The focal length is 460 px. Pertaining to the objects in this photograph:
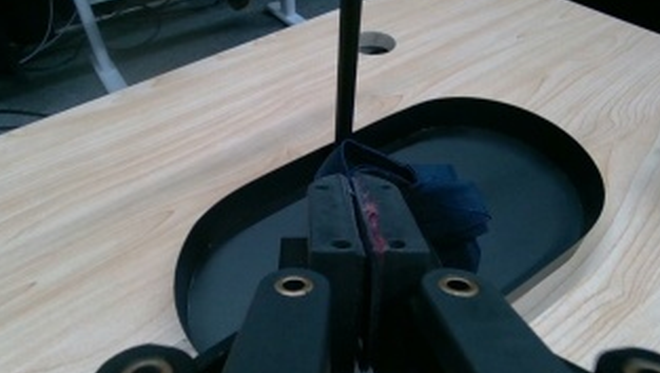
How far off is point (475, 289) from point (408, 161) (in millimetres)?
293

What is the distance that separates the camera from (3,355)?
0.25m

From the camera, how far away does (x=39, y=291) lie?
0.28m

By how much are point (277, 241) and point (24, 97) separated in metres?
1.56

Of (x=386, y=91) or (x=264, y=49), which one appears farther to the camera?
(x=264, y=49)

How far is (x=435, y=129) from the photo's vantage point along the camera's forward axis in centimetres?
38.6

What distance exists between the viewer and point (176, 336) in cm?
26.2

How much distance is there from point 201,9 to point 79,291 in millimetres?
1860

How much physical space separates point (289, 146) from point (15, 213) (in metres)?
0.21

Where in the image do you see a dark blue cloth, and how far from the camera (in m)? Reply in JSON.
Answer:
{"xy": [445, 197], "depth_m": 0.139}

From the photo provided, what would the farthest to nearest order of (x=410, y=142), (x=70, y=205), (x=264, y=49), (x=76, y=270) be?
(x=264, y=49) > (x=410, y=142) > (x=70, y=205) > (x=76, y=270)

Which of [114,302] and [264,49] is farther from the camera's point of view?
[264,49]

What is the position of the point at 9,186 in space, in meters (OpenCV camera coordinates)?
(-0.250, 0.000, 0.341)

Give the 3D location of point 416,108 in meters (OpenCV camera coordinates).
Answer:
(0.067, -0.061, 0.364)

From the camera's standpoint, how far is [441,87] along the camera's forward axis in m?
0.43

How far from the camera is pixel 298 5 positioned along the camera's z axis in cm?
196.0

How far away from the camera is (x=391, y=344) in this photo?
0.08 m

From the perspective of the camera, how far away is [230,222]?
12.09 inches
